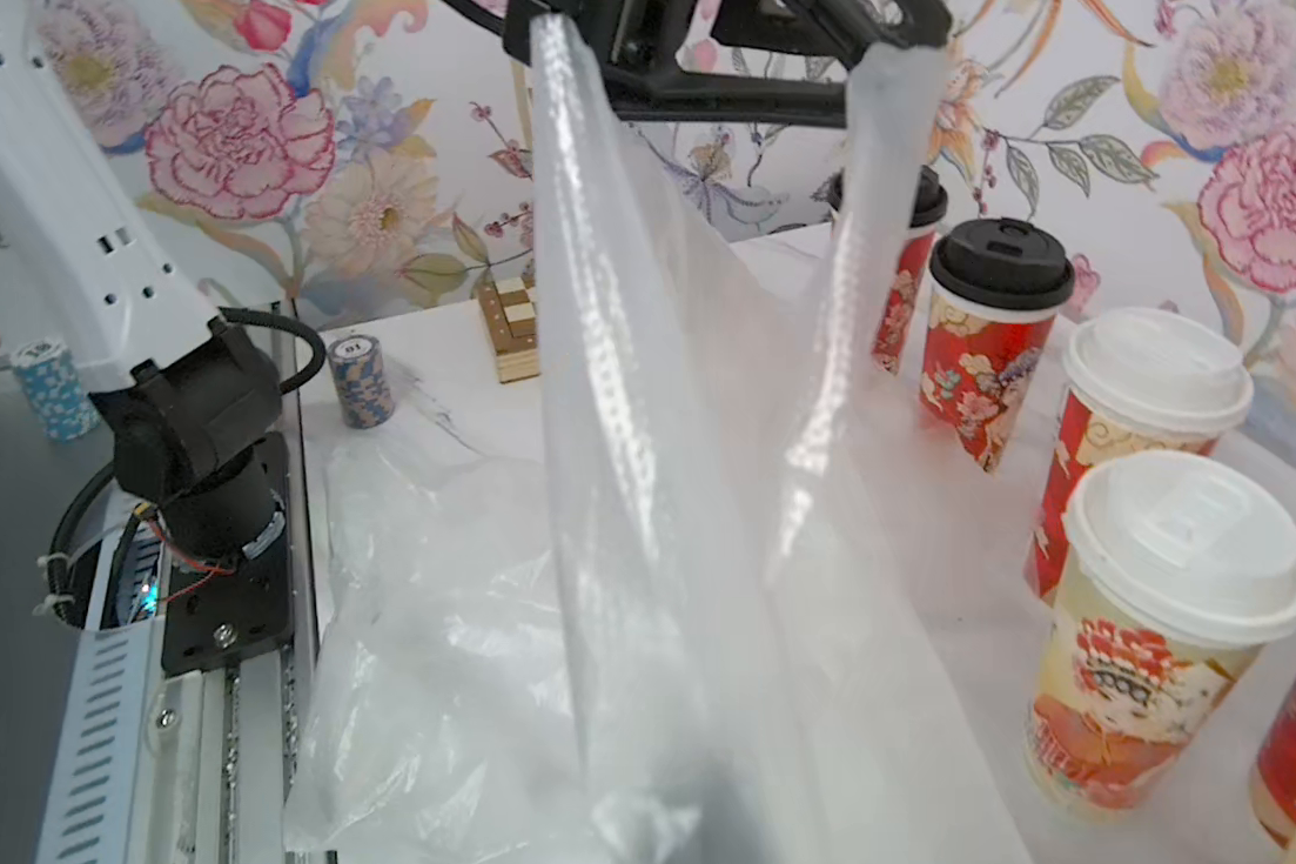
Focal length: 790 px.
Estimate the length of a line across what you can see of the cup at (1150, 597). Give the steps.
Physical span ≈ 15.9 cm
Endpoints: (1028, 732), (1254, 483)
Apparent span = √((1254 − 1028)² + (732 − 483)²) = 336 px
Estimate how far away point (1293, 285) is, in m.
0.643
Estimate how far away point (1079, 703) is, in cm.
36.1
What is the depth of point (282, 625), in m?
0.483
